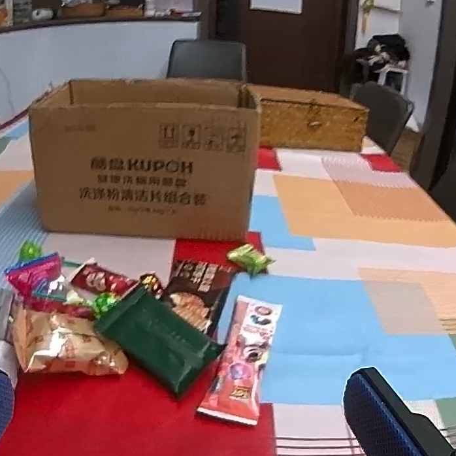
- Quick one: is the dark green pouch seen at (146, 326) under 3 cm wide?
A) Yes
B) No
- B
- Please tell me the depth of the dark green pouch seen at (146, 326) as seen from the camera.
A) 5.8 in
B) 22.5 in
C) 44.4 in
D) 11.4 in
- D
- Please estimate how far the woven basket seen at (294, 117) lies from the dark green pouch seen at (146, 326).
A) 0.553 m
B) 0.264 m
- A
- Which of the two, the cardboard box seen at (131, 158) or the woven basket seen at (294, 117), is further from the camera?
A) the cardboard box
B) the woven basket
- B
